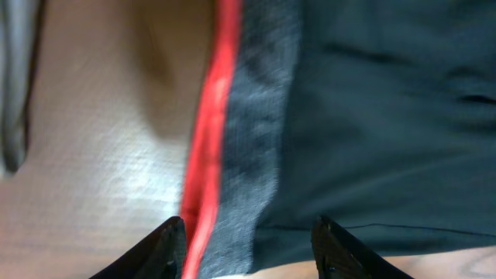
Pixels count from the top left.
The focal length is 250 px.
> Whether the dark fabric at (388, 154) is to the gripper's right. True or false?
true
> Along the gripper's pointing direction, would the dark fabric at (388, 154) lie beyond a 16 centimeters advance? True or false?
false
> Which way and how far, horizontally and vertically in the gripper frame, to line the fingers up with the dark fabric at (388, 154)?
right by 11.3 centimeters / down by 2.8 centimeters
